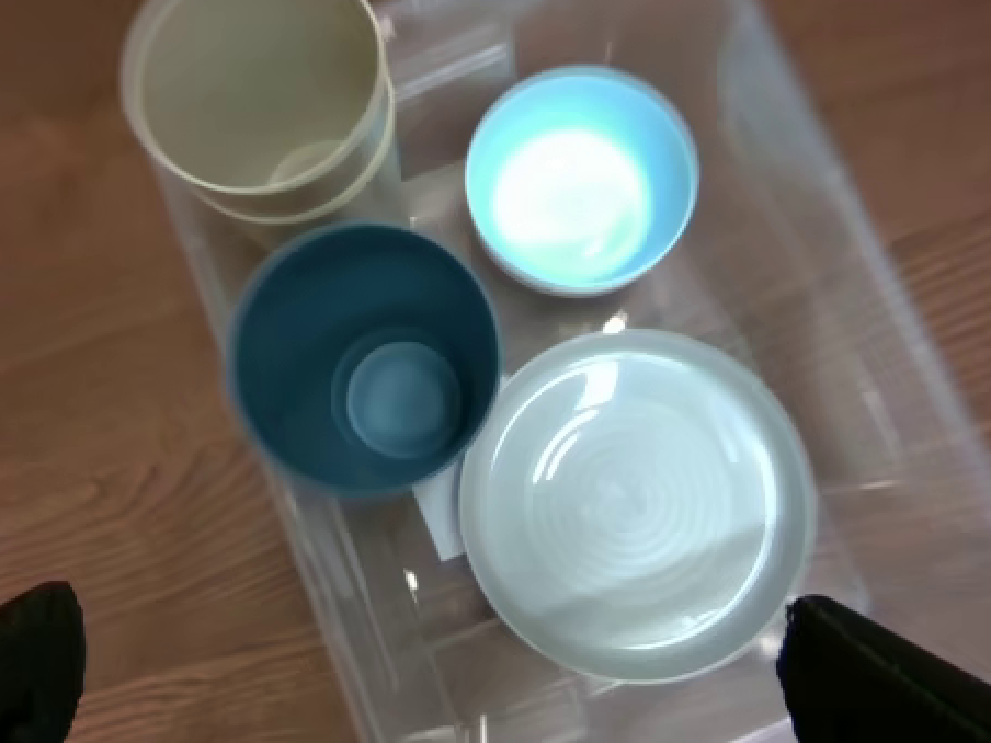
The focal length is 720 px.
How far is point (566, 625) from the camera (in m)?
0.391
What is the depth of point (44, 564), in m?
0.437
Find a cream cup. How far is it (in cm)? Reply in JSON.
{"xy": [262, 82], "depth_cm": 31.1}
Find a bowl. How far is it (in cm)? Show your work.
Location: (579, 174)
Endpoints: (465, 181), (698, 181)
Apparent size = 698 - 465 = 233 px
Physical size ≈ 12.2 cm
Distance from the camera = focal length · physical size / apparent size = 720 · 12.2 / 233 = 37.7 cm
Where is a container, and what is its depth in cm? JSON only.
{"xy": [963, 476], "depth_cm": 40.6}
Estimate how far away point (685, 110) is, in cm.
44.5
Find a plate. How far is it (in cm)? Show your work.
Location: (634, 509)
Endpoints: (555, 663), (725, 353)
Apparent size = √((725 - 555)² + (663 - 353)²) = 354 px
Physical size ≈ 19.0 cm
Distance from the camera = focal length · physical size / apparent size = 720 · 19.0 / 354 = 38.6 cm
